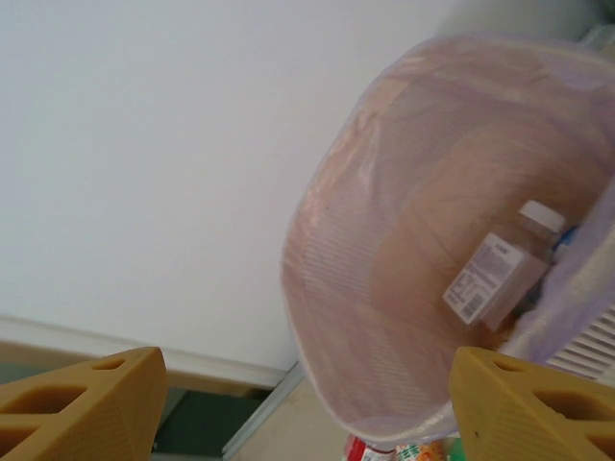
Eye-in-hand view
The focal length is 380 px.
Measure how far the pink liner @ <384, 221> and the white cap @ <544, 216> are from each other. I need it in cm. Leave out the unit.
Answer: 15.9
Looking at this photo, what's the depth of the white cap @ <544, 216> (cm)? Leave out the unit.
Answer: 37.9
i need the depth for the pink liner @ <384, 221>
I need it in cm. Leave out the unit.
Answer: 40.2
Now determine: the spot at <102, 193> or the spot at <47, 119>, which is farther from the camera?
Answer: spot at <102, 193>
